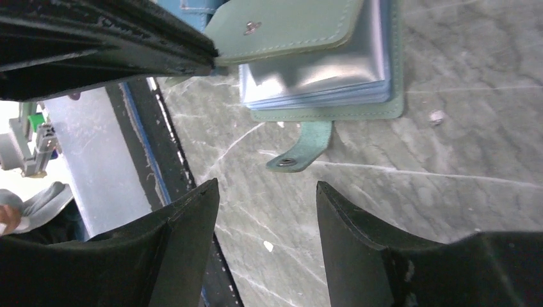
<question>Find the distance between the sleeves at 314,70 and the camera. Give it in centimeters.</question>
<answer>14.2 cm</answer>
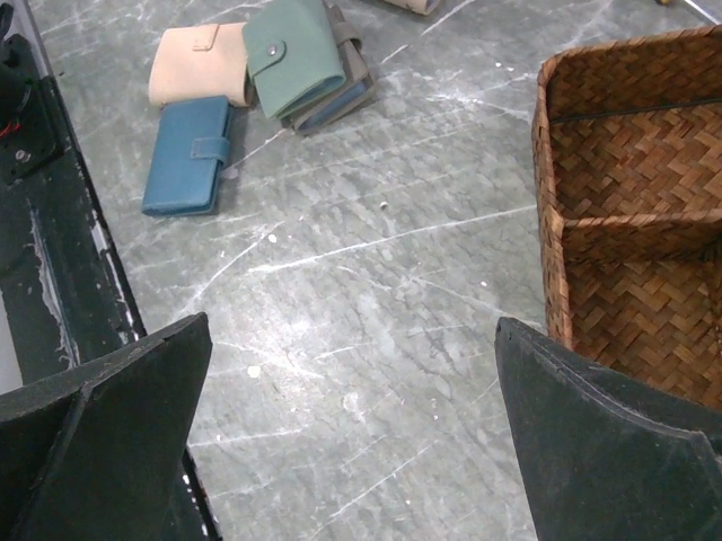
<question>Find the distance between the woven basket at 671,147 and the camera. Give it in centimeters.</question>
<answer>32.5 cm</answer>
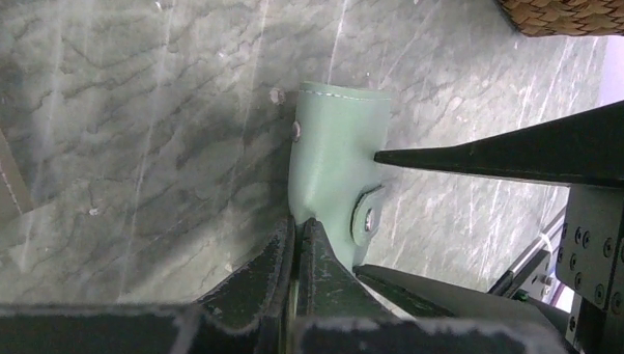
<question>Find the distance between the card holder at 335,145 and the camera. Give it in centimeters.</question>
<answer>14.6 cm</answer>
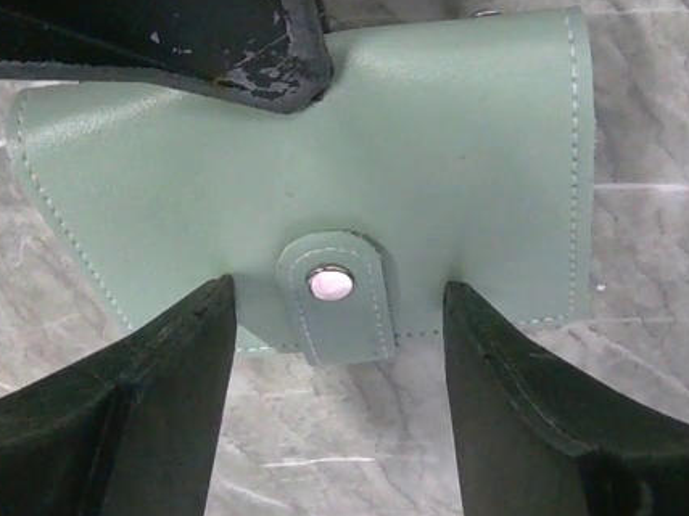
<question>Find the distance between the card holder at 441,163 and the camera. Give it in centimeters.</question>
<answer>12.9 cm</answer>
